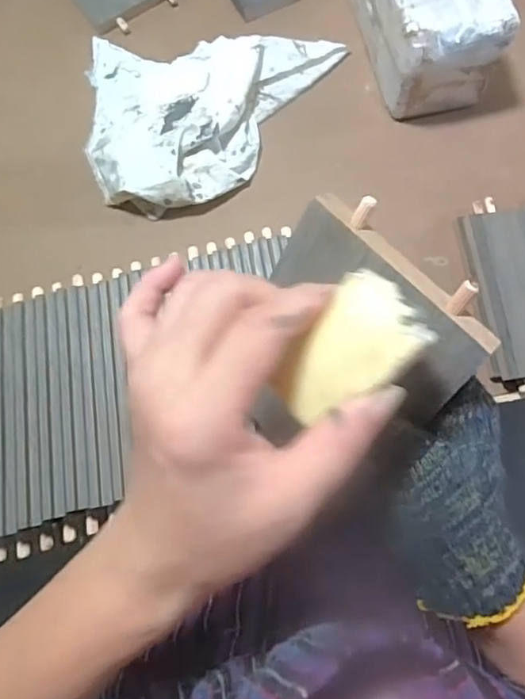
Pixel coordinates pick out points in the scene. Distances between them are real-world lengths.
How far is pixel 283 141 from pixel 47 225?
25.2 cm

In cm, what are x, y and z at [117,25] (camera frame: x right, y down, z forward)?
(-16.2, -36.3, 59.4)

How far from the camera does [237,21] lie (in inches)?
23.86

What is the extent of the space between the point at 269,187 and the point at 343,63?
6.23 inches

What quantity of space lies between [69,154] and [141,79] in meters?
0.109

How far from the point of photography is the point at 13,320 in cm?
43.5

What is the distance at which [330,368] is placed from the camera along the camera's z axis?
0.748 feet

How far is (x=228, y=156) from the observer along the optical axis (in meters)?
0.555

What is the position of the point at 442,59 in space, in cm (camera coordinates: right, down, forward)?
(16.2, -26.1, 46.3)

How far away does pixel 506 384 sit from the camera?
51.2cm

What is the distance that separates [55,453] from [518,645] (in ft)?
0.984

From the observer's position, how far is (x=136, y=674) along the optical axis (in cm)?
38.6

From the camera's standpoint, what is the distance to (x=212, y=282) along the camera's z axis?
9.01 inches

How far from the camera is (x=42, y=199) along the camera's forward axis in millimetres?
577

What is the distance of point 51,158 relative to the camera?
57.7cm

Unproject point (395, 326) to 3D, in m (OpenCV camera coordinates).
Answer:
(0.051, -0.010, 0.214)

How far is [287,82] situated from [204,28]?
13.6 centimetres

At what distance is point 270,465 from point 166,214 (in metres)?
0.402
